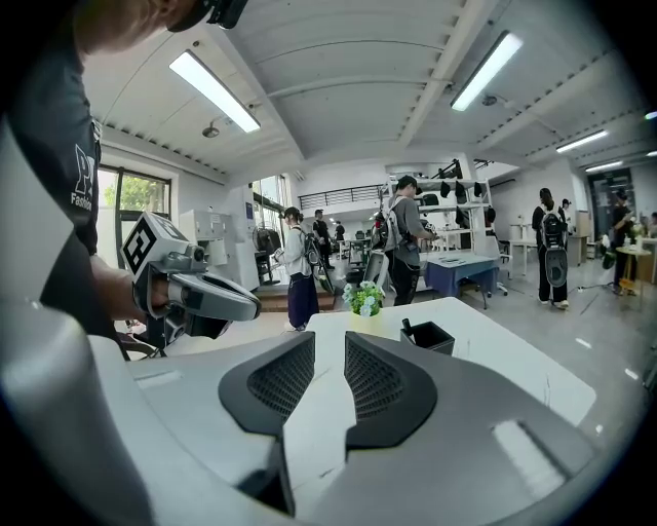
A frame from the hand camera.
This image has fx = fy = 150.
Along the camera's viewing axis, the point at x=232, y=166 is 2.65 meters out.
Along the camera's viewing axis, the point at x=339, y=116 is 1.79 meters out.
Along the camera's viewing axis, the point at x=249, y=331 is 1.95 meters out.
Along the camera's viewing axis, the point at x=301, y=121 is 1.81 meters out.
Along the camera's viewing axis, the point at x=264, y=223 is 4.70 meters out.
